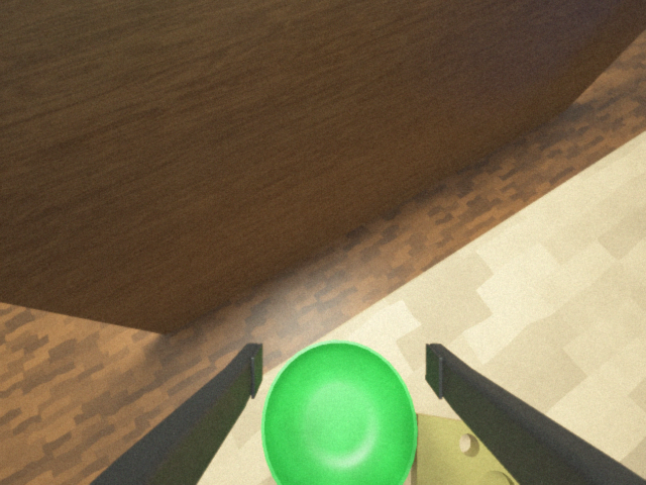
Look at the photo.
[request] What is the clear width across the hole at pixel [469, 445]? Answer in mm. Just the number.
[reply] 19
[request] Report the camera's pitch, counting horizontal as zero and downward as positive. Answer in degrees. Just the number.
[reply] 67
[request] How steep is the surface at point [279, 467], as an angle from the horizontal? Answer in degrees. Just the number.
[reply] 61
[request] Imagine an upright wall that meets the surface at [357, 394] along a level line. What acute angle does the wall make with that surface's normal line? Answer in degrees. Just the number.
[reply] 0
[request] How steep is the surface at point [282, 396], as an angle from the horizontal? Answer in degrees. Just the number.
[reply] 48
